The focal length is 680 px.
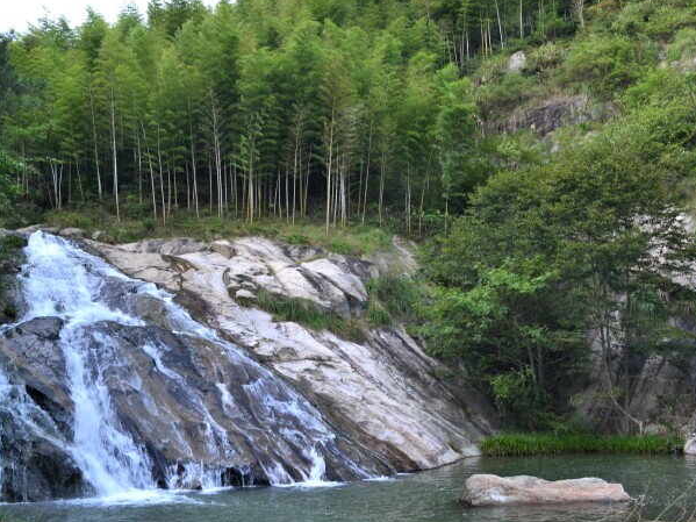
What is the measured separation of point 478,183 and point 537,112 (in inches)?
390

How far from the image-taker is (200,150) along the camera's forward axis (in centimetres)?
2969

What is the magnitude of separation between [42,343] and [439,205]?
70.6ft

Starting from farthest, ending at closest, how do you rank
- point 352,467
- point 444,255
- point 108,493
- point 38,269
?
point 444,255, point 38,269, point 352,467, point 108,493

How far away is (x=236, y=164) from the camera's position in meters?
29.1

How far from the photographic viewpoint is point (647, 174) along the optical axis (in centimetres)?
2037

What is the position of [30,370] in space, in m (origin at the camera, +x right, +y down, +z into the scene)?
(-6.91, 2.38, 14.94)

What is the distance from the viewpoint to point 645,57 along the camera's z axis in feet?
122

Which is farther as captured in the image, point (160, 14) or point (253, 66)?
point (160, 14)

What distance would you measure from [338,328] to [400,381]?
267 cm

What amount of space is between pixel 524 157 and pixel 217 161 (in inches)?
554

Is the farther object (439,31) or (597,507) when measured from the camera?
(439,31)

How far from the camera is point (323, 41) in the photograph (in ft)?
114

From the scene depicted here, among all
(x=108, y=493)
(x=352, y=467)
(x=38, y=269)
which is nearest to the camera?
(x=108, y=493)

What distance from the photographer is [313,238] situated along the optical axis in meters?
27.8

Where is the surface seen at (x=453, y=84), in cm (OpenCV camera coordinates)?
(562, -938, 3602)

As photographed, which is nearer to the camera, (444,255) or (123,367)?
(123,367)

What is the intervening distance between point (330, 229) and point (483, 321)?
1070cm

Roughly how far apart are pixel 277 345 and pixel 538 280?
792cm

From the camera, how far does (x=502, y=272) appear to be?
67.5ft

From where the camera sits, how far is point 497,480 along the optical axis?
11.8 metres

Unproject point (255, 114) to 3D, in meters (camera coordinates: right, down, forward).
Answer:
(-3.84, -6.05, 28.06)

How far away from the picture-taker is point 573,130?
36.0 meters
